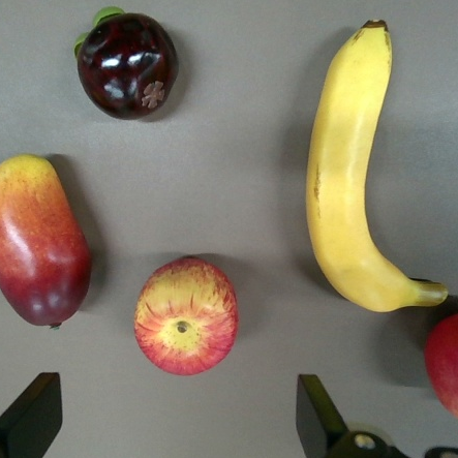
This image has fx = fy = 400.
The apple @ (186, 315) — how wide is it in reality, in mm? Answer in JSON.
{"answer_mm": 66}
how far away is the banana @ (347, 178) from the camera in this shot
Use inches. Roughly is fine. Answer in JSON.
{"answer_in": 10}
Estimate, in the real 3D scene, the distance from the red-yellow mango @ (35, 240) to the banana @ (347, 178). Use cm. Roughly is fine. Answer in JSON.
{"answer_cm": 20}
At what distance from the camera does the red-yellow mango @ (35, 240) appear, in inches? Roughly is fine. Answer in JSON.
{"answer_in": 10}
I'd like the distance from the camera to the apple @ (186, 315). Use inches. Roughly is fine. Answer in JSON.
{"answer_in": 10}
